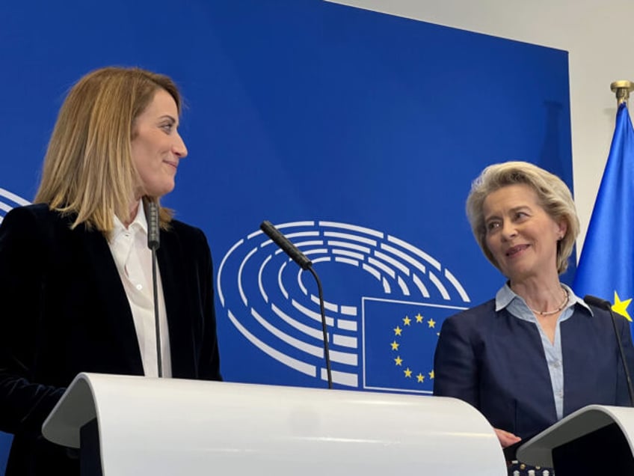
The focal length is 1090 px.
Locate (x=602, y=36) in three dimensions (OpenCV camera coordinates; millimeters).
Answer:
(1248, -879, 4754)

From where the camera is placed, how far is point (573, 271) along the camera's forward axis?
434 centimetres

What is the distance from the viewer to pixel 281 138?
12.5ft

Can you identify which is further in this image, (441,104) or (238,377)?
(441,104)

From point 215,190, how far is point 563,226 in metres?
1.14

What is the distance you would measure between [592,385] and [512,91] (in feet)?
6.00

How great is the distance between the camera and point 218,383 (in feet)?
5.48

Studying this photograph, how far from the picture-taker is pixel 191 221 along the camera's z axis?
11.6 feet

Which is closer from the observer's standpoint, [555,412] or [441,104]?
[555,412]

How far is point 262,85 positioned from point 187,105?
1.05ft

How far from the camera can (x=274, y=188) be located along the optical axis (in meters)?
3.74

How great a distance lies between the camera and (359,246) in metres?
3.84

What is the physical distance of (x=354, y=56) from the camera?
4066 millimetres

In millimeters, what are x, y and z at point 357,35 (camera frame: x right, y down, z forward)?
(153, -760, 4094)

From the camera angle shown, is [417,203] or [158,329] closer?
[158,329]

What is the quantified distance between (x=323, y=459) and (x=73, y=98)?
143cm

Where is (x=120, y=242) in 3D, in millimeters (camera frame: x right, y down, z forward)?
(-456, 11, 2529)

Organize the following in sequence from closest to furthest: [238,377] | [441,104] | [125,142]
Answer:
[125,142] < [238,377] < [441,104]

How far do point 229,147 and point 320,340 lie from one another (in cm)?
72

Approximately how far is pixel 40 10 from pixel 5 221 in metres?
1.24

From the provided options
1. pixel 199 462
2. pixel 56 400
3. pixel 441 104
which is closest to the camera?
pixel 199 462

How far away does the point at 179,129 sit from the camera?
3605 mm

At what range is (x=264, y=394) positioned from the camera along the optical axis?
166 centimetres
